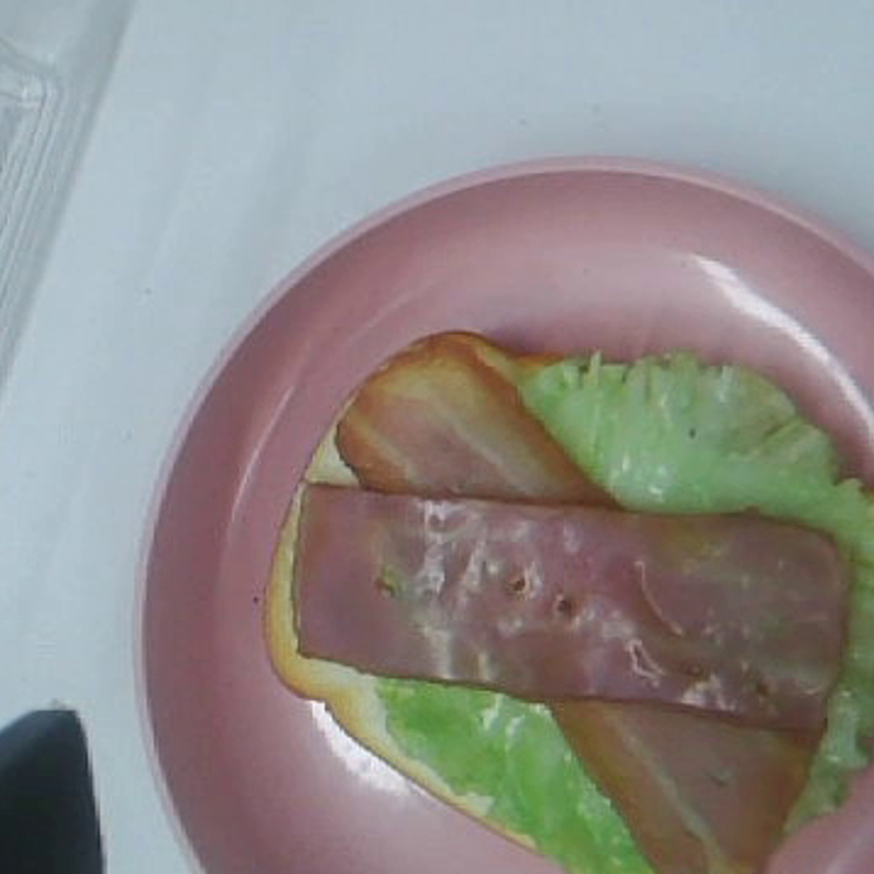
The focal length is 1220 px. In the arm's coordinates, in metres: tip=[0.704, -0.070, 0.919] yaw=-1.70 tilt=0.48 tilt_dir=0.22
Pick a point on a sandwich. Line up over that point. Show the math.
Sandwich: at (592, 589)
Spot straight below the gripper: (626, 662)
Error right in the image ≈ -0.007 m
Error up in the image ≈ 0.015 m
Image right, in the arm's axes = (cos(yaw), sin(yaw)) = (cos(-1.70), sin(-1.70)) = (-0.129, -0.992)
Image up, in the arm's axes = (-sin(yaw), cos(yaw)) = (0.992, -0.129)
Move = error right × image right + error up × image up = -0.007 × (-0.129, -0.992) + 0.015 × (0.992, -0.129) = (0.016, 0.005) m
Goal = tip + move = (0.704, -0.070) + (0.016, 0.005) = (0.720, -0.065) m
Distance to move = √(0.016² + 0.005²) = 0.017 m
Lined up already (within 0.02 m)? 0.017 < 0.02, so yes
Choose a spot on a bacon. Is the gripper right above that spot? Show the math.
Bacon: at (706, 821)
Spot straight below the gripper: (626, 662)
Error right in the image ≈ 0.017 m
Error up in the image ≈ -0.032 m
Image right, in the arm's axes = (cos(yaw), sin(yaw)) = (cos(-1.70), sin(-1.70)) = (-0.129, -0.992)
Image up, in the arm's axes = (-sin(yaw), cos(yaw)) = (0.992, -0.129)
Move = error right × image right + error up × image up = 0.017 × (-0.129, -0.992) + (-0.032) × (0.992, -0.129) = (-0.034, -0.013) m
Goal = tip + move = (0.704, -0.070) + (-0.034, -0.013) = (0.670, -0.083) m
Distance to move = √((-0.034)² + (-0.013)²) = 0.036 m
Lined up (within 0.02 m)? 0.036 ≥ 0.02, so no
